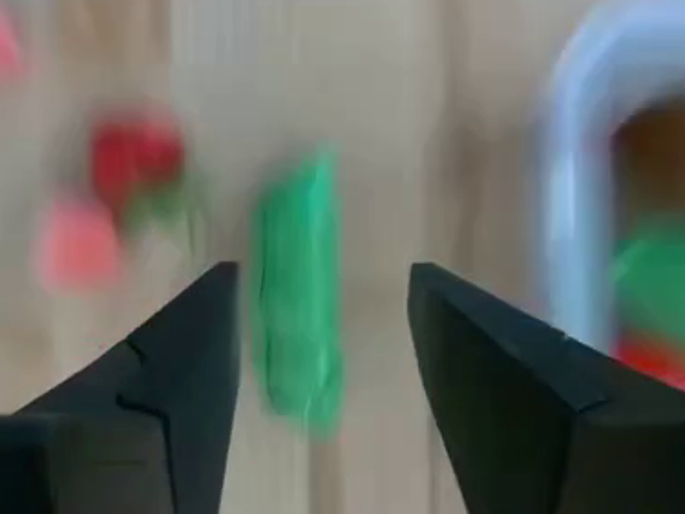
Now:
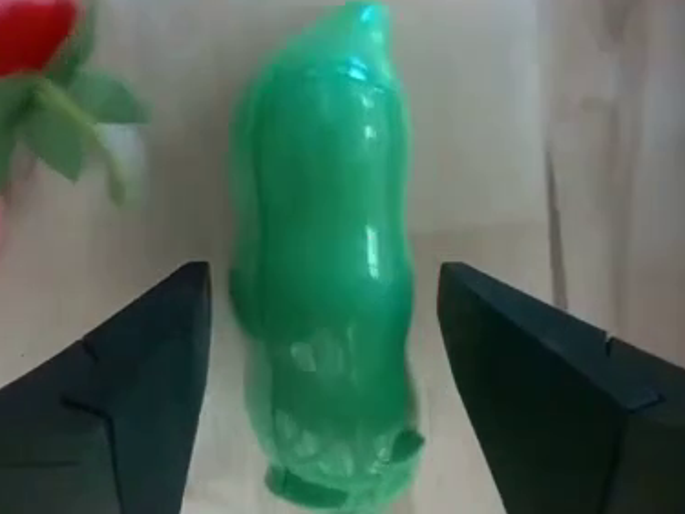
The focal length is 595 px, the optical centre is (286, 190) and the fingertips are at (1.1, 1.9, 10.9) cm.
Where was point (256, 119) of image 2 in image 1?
[265, 213]
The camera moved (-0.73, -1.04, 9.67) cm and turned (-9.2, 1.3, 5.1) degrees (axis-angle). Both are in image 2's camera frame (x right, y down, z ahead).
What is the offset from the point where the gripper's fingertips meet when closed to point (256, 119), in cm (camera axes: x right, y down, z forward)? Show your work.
Same point in image 1: (265, 213)
Lens distortion: small
With the camera's turn undone = (265, 213) rotated by (9.2, -1.3, -5.1) degrees = (249, 120)
Shift in x = 249 - 256 = -7 px, too small to triangulate
Estimated depth ≈ 9.0 cm
Right of the camera = (x - centre x) · depth / focal length = (256 - 286) · 9.0 / 595 = -0.5 cm
Down from the camera = (y - centre y) · depth / focal length = (119 - 190) · 9.0 / 595 = -1.1 cm
From the fingertips = (right, down, depth) - fingertips = (-0.5, -1.1, 9.0) - (1.1, 1.9, 10.9) = (-1.6, -3.0, -1.9) cm
Between the fingers? no
